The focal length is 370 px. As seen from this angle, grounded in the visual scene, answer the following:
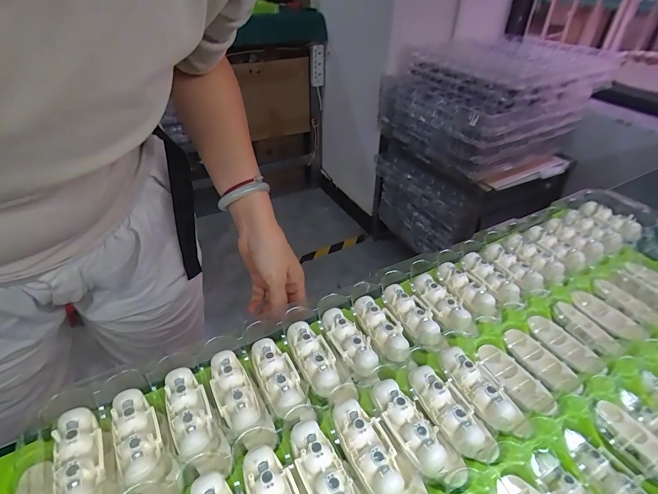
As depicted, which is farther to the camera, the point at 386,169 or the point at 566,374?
the point at 386,169

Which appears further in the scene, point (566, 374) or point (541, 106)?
point (541, 106)

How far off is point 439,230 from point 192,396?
103.3cm

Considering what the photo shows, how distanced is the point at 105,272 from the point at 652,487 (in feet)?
1.620

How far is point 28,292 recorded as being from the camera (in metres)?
0.352

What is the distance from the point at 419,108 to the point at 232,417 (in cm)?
106.2

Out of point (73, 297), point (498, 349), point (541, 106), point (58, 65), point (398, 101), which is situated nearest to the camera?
point (58, 65)

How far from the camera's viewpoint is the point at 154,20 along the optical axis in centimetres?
21.3

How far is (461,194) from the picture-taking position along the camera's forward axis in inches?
43.13

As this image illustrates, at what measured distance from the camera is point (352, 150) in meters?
1.630

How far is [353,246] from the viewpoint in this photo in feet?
5.506

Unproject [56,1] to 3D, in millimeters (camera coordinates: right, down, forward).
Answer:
(-124, -112, 170)

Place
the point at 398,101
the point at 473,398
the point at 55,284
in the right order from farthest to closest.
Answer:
the point at 398,101, the point at 55,284, the point at 473,398

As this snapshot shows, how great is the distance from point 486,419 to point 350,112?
146.5cm

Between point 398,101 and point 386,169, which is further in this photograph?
point 386,169

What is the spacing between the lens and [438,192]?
112.1 centimetres

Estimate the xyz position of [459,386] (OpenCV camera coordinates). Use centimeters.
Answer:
(9.2, 9.8, 26.3)

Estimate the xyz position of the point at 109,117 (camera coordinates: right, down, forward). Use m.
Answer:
(-0.132, -0.078, 0.225)

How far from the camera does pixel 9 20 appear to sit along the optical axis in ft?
0.531

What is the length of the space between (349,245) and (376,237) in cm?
12.9

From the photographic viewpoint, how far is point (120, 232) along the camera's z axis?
0.404m

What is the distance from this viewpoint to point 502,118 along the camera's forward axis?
928 millimetres

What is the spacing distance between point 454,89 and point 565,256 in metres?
0.870
